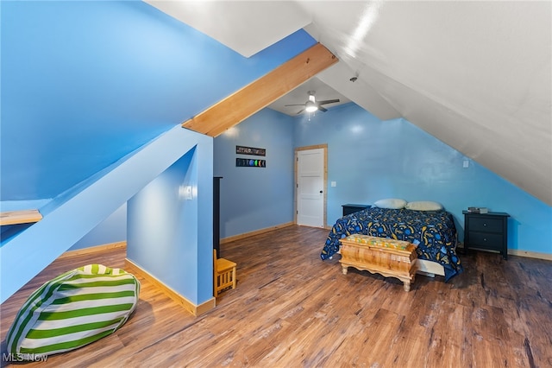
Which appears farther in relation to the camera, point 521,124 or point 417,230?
point 417,230

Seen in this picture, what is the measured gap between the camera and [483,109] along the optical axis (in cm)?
140

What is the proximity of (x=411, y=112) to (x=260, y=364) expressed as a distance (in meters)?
3.56

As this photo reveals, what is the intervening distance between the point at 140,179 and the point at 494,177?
5.26m

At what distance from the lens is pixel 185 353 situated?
1.60 metres

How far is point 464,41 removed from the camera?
0.83 m

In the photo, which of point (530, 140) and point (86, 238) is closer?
point (530, 140)

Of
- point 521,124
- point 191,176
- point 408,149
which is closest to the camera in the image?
point 521,124

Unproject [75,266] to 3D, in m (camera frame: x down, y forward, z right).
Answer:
(1.19, 3.10, -2.89)

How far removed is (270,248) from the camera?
4059 millimetres

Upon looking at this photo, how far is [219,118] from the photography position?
206 centimetres

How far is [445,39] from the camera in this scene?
0.88 m

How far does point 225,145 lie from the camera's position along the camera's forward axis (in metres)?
4.48

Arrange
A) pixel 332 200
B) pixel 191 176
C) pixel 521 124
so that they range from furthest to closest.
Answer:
pixel 332 200 > pixel 191 176 > pixel 521 124

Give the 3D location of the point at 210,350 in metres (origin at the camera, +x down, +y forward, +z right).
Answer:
(1.25, 1.63, -0.50)

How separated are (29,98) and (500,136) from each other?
307 centimetres

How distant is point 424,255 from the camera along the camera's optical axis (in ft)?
8.84

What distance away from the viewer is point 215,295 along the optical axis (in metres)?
2.28

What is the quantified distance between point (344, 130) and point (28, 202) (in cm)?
535

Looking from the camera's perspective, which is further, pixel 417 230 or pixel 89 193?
pixel 417 230

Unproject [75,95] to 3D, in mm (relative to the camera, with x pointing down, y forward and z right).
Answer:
(-468, 1141, -1063)

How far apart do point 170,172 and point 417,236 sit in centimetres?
312

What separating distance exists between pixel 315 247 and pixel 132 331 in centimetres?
300
